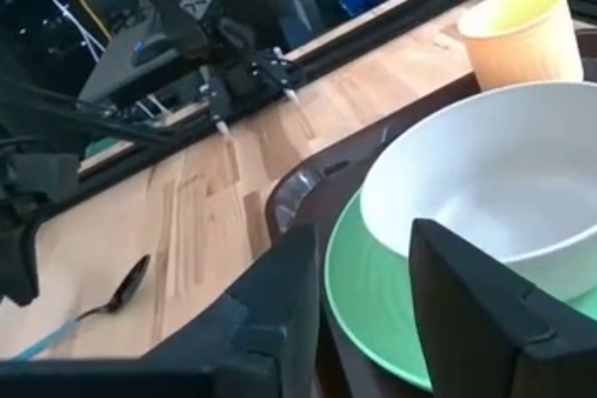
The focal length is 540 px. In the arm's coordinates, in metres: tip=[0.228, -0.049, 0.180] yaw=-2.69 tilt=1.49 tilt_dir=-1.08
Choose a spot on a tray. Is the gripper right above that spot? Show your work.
Tray: at (317, 182)
Where the gripper would land: below the picture
Offset right in the picture ≈ -0.087 m
Offset up in the picture ≈ 0.367 m
Picture right, in the arm's axes = (cos(yaw), sin(yaw)) = (cos(-2.69), sin(-2.69)) = (-0.900, -0.436)
Picture up, in the arm's axes = (-sin(yaw), cos(yaw)) = (0.436, -0.900)
Move = offset right × picture right + offset up × picture up = -0.087 × (-0.900, -0.436) + 0.367 × (0.436, -0.900) = (0.238, -0.292) m
Goal = tip + move = (0.228, -0.049) + (0.238, -0.292) = (0.466, -0.341) m
Length of the move = √(0.238² + (-0.292)²) = 0.377 m
Lined up (within 0.02 m)? 0.377 ≥ 0.02, so no
